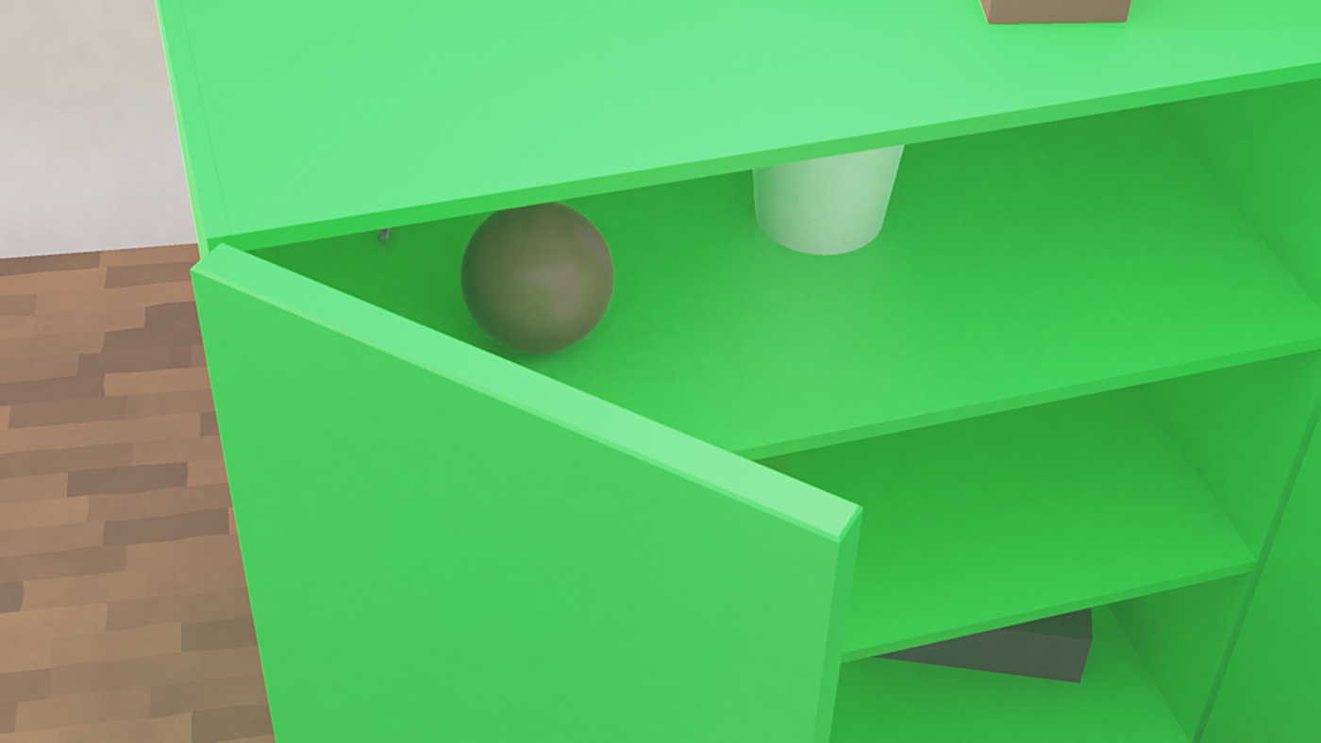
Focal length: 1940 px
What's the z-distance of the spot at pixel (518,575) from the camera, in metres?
0.562
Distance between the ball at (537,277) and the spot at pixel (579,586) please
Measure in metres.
0.164
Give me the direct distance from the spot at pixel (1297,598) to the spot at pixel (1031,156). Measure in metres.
0.216
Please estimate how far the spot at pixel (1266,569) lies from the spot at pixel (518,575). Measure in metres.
0.407
